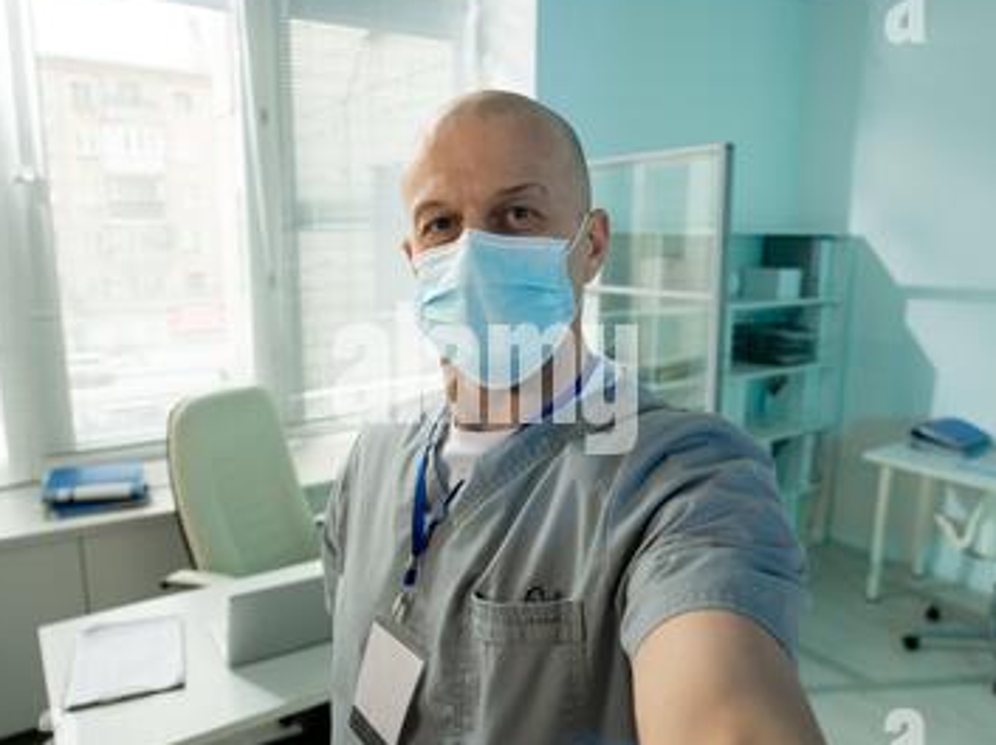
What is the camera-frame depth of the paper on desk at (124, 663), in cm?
132.0
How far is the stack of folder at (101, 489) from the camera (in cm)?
215.6
